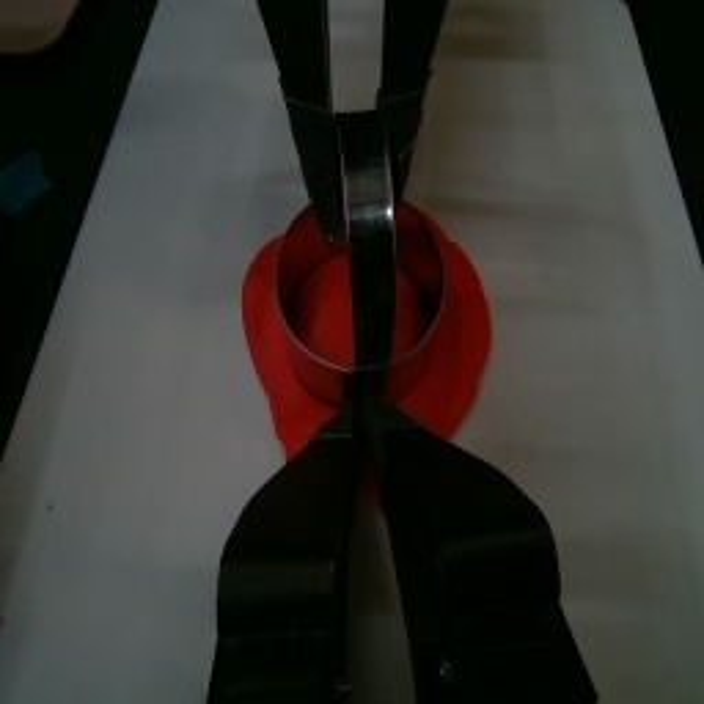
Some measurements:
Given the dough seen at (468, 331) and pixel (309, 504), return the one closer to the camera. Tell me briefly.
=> Pixel (309, 504), I think.
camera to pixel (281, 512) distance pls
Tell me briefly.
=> 3.2 inches.
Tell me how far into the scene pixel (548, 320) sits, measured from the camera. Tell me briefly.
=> 6.3 inches, roughly.
